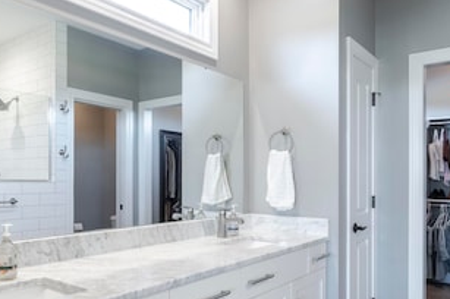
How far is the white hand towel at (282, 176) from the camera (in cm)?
259.0
